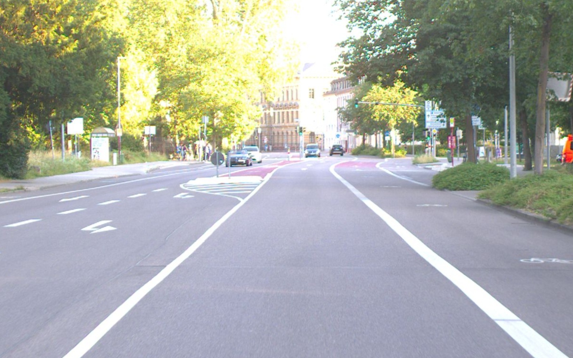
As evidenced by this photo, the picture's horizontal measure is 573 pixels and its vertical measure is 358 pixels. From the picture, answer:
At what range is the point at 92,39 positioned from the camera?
72816 mm

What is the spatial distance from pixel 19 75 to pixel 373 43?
63.9ft

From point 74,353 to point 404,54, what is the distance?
47.9 meters

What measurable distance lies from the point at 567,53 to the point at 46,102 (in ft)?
136

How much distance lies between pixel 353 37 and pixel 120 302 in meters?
46.2

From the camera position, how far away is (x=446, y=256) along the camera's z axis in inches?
856

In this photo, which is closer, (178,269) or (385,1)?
(178,269)

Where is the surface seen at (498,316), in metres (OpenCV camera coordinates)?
(1.84, 1.19, 14.15)

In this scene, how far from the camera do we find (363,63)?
59.7m

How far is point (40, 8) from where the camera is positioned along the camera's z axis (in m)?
72.5

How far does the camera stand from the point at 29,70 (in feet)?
236

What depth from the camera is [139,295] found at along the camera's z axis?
15587 mm

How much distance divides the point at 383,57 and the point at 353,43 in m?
2.64

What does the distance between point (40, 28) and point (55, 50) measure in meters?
1.53

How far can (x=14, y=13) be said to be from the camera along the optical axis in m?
75.1

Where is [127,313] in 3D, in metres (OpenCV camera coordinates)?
(-1.38, 1.15, 14.17)

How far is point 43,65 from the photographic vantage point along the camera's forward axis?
70.8m

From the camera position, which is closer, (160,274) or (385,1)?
(160,274)

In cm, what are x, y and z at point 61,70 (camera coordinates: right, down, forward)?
(-982, -469, 7126)

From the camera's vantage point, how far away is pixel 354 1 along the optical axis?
6167 centimetres
